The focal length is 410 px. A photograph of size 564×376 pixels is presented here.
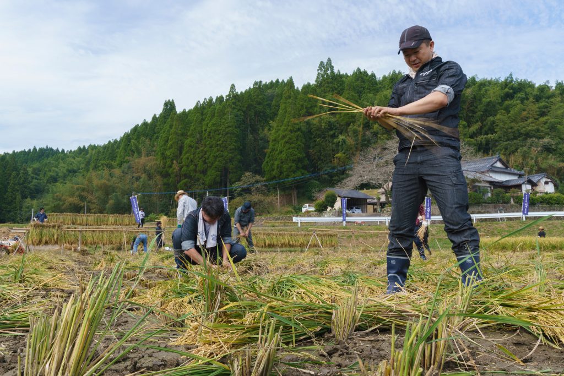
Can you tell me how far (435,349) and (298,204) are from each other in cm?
4553

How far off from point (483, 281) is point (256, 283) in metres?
1.13

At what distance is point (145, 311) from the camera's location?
79.7 inches

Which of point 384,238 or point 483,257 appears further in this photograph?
point 384,238

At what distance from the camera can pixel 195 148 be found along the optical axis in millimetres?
48188

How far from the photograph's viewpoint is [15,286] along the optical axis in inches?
106

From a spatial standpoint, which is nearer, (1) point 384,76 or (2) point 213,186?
(2) point 213,186

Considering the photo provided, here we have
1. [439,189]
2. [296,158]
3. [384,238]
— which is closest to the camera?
[439,189]

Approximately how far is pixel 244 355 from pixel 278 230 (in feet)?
69.5

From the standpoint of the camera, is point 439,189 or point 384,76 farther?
point 384,76

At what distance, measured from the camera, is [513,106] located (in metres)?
54.9

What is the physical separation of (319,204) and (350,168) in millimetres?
8659

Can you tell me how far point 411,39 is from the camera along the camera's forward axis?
2420mm

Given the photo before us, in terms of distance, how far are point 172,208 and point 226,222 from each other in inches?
1795

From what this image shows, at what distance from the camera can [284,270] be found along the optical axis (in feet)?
10.5

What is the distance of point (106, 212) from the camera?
46.1 metres

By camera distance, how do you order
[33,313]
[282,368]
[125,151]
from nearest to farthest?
1. [282,368]
2. [33,313]
3. [125,151]

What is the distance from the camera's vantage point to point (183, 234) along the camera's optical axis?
11.3 feet

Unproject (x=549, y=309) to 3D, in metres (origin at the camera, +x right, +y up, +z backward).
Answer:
(1.02, -0.46, -1.57)

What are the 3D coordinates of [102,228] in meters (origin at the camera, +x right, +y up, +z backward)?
(-5.78, -1.31, -13.27)

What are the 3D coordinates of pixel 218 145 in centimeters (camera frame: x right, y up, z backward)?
(-711, 480, -4616)

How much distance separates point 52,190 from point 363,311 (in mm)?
62778

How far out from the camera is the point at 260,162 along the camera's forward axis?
55688 millimetres
